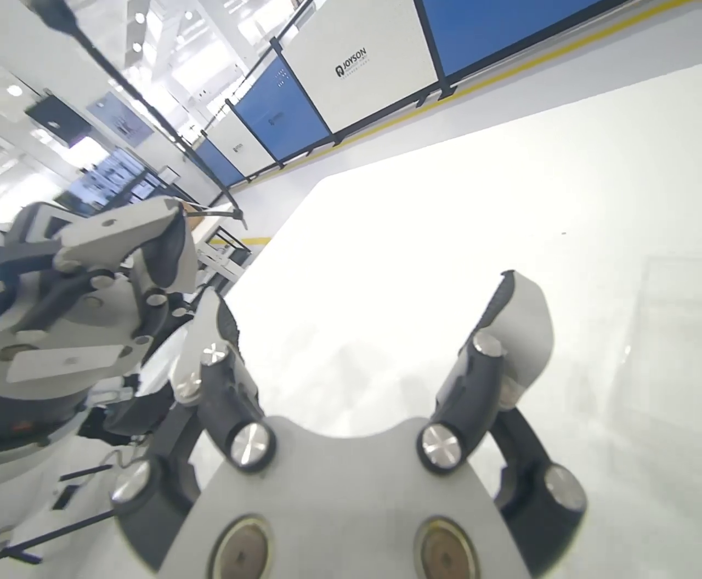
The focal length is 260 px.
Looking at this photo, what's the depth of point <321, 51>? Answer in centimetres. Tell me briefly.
The estimated depth of point <321, 51> from the camera is 221.5 centimetres.
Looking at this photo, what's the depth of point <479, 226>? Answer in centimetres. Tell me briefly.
The estimated depth of point <479, 226> from the camera is 27.7 centimetres.
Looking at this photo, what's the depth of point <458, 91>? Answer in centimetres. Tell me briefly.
The estimated depth of point <458, 91> from the camera is 188.9 centimetres.
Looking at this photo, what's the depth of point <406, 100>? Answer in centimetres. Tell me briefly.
The estimated depth of point <406, 100> from the camera is 223.6 centimetres.
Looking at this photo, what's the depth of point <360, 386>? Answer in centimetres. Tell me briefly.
The estimated depth of point <360, 386> from the camera is 24.3 centimetres.
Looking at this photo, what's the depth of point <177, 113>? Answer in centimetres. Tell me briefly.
The estimated depth of point <177, 113> from the camera is 431.5 centimetres.
